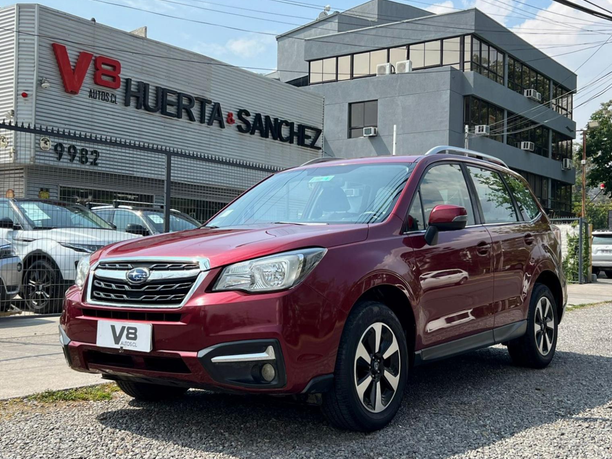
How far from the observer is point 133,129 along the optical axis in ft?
66.8

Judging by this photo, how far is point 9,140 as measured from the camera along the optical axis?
54.0ft

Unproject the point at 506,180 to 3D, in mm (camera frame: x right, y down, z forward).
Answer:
(1822, -441, 6234)

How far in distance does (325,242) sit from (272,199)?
1.51 meters

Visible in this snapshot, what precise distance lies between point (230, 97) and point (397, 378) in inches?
811

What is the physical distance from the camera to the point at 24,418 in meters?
4.30

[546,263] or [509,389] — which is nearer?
[509,389]

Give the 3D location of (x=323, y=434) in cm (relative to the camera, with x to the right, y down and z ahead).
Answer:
(10, 118, 397)

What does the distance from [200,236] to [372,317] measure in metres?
1.16

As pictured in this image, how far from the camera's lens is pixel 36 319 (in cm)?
866

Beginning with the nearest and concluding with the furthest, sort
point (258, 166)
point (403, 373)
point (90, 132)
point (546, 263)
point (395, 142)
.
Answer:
point (403, 373) → point (546, 263) → point (258, 166) → point (90, 132) → point (395, 142)

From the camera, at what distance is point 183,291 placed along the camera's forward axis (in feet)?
11.9

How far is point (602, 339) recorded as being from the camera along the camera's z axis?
816 centimetres

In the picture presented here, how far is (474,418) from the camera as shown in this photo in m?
4.39

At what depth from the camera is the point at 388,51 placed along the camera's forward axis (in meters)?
36.3

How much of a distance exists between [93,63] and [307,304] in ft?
56.9

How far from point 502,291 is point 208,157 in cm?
511

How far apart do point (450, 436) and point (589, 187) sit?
164 feet

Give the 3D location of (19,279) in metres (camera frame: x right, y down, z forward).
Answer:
(-3.58, 0.63, 8.63)

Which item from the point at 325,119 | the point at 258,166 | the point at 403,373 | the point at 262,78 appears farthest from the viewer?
the point at 325,119

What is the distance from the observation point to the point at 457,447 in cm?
378

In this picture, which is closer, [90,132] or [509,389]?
[509,389]

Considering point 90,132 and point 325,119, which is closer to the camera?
point 90,132
